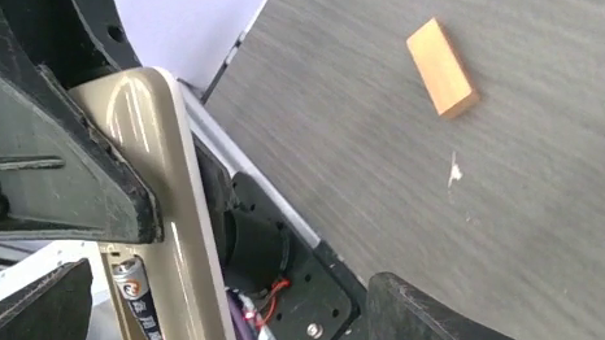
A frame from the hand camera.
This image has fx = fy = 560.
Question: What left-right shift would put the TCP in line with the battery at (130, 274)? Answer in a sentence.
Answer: The lateral shift required before the jaws line up with the battery at (130, 274) is 3.0 cm left.

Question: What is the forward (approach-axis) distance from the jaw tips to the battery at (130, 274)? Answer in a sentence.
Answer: Ignoring sideways offset, the battery at (130, 274) is ahead of the fingertips along the approach axis by 1.6 cm.

